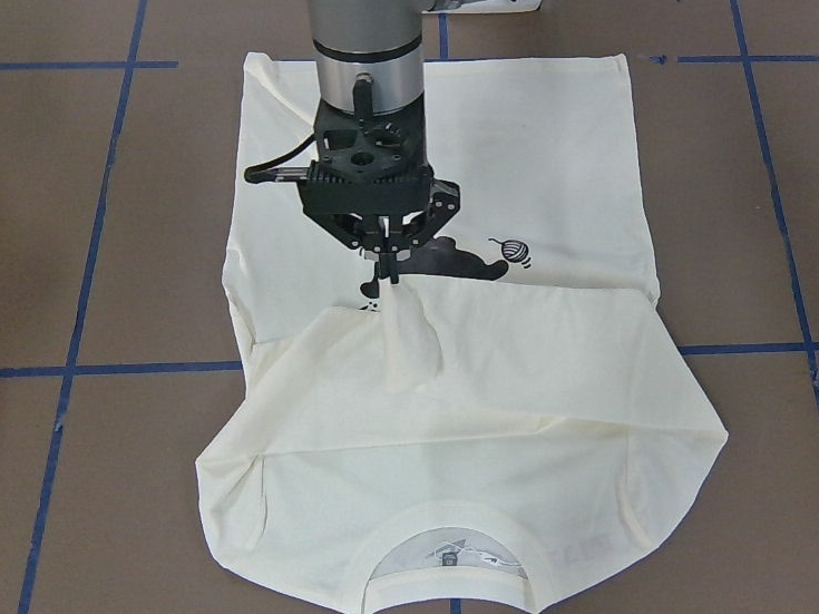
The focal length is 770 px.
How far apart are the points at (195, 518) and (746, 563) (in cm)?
54.2
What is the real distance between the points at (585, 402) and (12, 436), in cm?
58.4
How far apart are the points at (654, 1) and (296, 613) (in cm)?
86.7
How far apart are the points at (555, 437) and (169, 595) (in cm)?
39.8
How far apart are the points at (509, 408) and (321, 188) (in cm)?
36.3
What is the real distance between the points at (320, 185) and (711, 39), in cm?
71.0
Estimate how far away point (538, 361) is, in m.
0.79
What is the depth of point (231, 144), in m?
0.93
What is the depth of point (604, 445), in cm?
79.3
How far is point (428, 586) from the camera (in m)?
0.73
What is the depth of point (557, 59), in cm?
100.5
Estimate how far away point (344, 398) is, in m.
0.81
